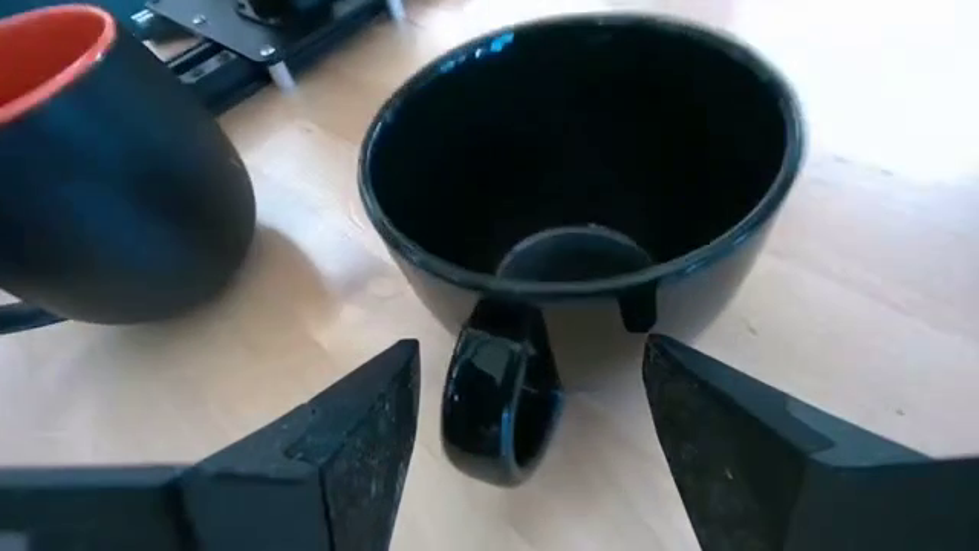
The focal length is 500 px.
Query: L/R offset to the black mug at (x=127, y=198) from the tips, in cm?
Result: left 13.9 centimeters
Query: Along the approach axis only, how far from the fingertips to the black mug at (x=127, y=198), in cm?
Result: roughly 7.7 centimeters
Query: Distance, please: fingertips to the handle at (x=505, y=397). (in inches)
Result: roughly 0.4 inches
